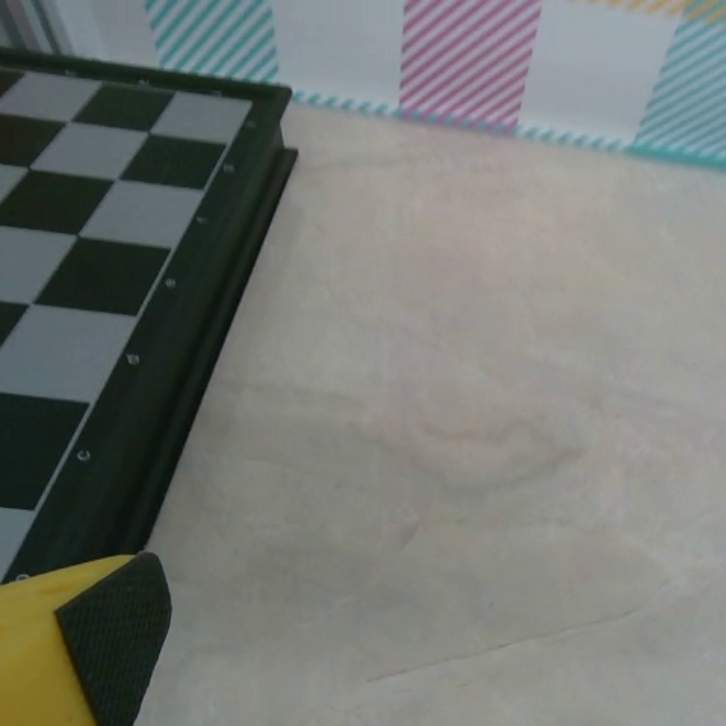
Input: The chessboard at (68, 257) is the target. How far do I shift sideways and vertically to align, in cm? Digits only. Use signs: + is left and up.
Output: [15.7, 0.6]
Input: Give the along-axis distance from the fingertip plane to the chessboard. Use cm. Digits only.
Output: 16.8
